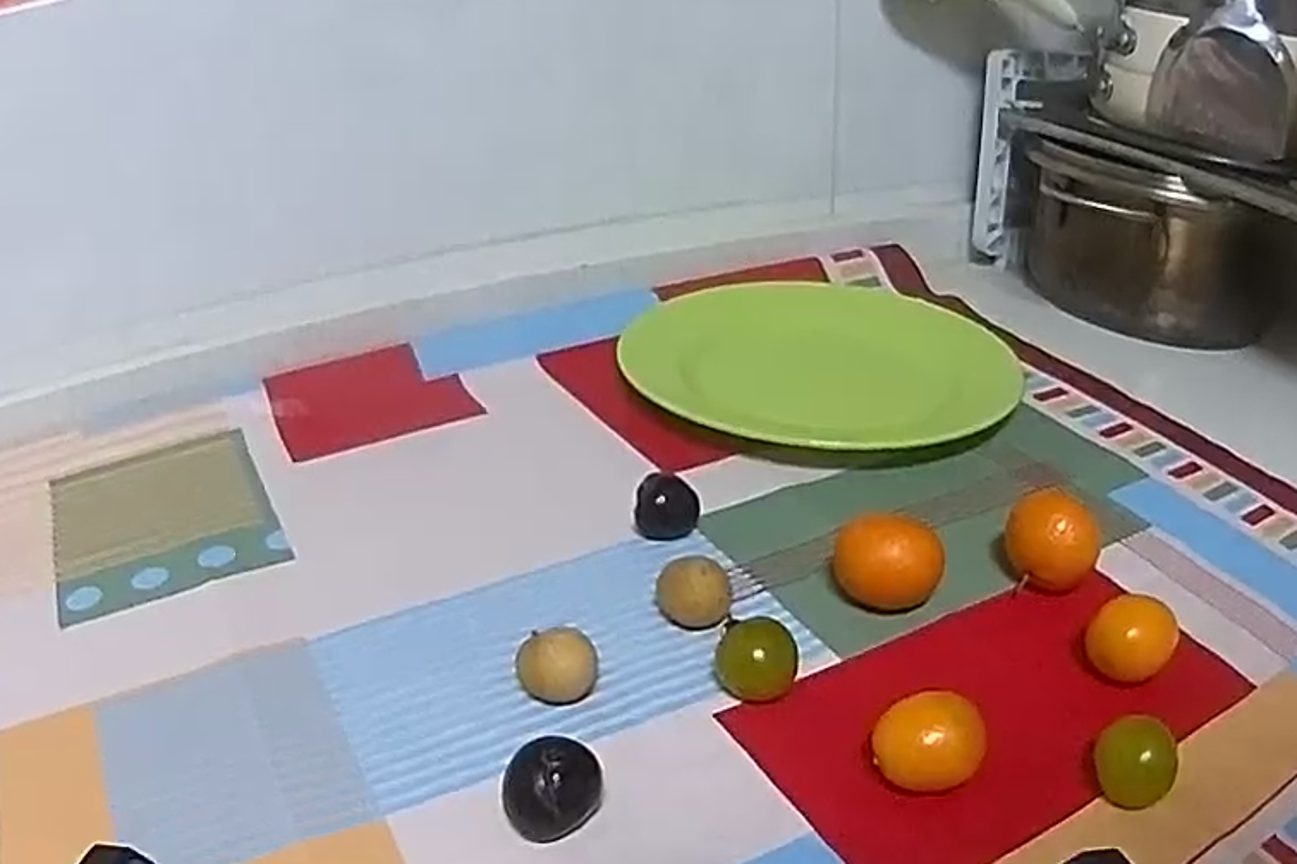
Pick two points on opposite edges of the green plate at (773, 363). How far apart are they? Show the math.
Physical span ≈ 22.2 cm
Edges: (616, 359), (1022, 375)
Span in the image = √((1022 - 616)² + (375 - 359)²) = 406 px
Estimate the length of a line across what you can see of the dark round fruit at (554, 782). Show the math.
Physical span ≈ 3.2 cm
Edges: (511, 826), (588, 749)
Span in the image = √((588 - 511)² + (826 - 749)²) = 109 px
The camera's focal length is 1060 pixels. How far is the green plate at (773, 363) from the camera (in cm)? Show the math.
Depth = focal length · physical span / span in the image = 1060 · 22.2 / 406 = 58.0 cm
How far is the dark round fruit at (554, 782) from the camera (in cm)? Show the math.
Depth = focal length · physical span / span in the image = 1060 · 3.2 / 109 = 31.1 cm
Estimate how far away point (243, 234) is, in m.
0.537
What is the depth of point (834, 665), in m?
0.372
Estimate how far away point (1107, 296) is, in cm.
63.8
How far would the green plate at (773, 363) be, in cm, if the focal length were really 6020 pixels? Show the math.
Depth = focal length · physical span / span in the image = 6020 · 22.2 / 406 = 329.2 cm
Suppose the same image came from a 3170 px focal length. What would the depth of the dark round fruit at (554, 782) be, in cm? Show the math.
Depth = focal length · physical span / span in the image = 3170 · 3.2 / 109 = 93.1 cm
